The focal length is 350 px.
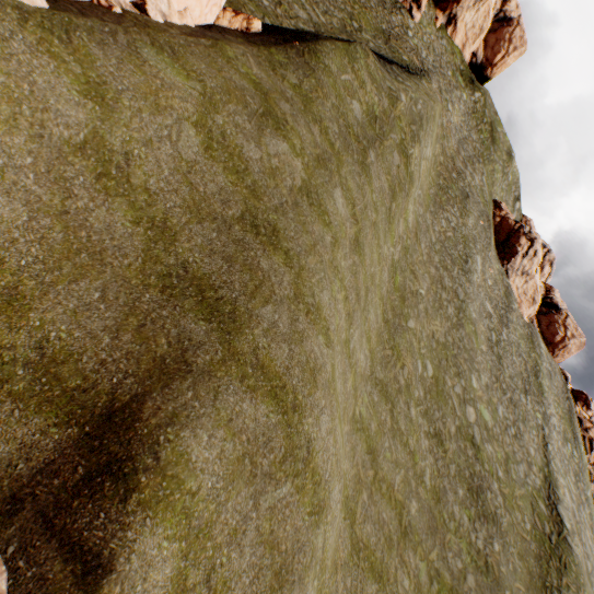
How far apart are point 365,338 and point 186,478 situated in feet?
39.0

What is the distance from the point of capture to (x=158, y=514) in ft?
22.1

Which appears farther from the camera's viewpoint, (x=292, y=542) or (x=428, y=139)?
(x=428, y=139)

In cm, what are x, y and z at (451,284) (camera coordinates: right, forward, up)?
(1370, 3061, 111)

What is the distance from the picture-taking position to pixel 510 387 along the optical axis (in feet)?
111

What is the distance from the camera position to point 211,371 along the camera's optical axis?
8582mm

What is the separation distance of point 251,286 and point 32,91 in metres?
6.55

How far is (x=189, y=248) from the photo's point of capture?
9.59 meters

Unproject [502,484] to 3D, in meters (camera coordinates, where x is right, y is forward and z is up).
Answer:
(14.88, 25.36, -13.45)

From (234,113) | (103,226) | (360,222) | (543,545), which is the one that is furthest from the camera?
(543,545)

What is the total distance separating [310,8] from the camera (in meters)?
28.5

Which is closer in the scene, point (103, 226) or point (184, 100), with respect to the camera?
point (103, 226)

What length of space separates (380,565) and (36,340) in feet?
49.6

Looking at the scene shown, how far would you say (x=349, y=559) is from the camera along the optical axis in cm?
1311

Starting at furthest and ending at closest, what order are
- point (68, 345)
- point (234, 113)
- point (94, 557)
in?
point (234, 113) > point (68, 345) > point (94, 557)

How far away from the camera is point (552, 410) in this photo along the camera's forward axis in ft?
129

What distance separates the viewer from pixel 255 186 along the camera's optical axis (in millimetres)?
11605

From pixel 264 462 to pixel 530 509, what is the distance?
28.1 meters

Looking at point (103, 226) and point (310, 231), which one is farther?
point (310, 231)

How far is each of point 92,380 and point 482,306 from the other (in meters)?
37.6

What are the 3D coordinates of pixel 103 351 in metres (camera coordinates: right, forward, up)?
(-4.11, 7.62, -1.15)

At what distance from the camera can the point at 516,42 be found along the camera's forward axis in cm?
5543

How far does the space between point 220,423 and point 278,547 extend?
147 inches
